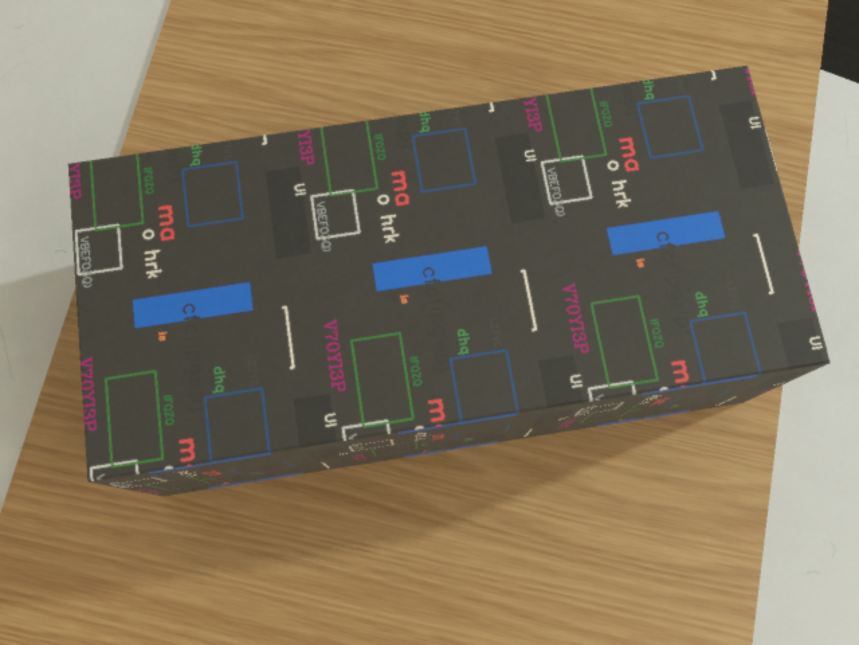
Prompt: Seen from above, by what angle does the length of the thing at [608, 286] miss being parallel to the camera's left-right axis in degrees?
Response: 9

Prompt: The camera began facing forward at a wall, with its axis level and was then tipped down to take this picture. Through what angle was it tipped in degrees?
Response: 76

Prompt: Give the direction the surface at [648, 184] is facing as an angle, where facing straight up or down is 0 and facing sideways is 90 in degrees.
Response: 0

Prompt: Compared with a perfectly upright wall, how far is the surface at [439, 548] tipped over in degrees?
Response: 90

